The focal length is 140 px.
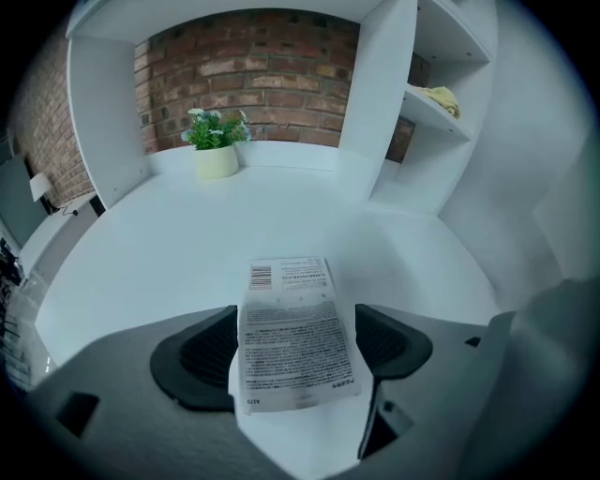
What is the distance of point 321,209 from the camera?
270mm

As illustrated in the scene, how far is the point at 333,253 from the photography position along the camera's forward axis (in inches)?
7.62

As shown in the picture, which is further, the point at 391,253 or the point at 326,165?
the point at 326,165

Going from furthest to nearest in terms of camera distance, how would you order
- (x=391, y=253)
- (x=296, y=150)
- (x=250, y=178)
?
(x=296, y=150) → (x=250, y=178) → (x=391, y=253)

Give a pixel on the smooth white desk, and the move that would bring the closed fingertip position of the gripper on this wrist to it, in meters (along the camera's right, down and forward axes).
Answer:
(177, 235), offset (-0.200, -0.055, 0.075)

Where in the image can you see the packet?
(295, 327)

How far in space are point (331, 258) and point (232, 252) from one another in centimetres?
13.2

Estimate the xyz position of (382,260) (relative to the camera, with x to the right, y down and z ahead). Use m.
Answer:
(0.123, 0.035, 0.193)

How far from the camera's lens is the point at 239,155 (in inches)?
15.38

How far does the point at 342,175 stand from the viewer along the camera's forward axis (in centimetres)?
38.2

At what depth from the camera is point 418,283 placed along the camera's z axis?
0.549 feet

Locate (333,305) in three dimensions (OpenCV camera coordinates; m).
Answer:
(0.035, 0.071, 0.137)

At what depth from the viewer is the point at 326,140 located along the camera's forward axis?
0.455 meters

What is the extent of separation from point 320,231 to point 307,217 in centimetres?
4.0

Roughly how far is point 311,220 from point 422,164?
0.455 metres

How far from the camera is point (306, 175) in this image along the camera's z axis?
39.1 centimetres

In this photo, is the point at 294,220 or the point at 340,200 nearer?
the point at 294,220

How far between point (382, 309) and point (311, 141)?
54.8cm

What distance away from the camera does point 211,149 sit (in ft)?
0.967
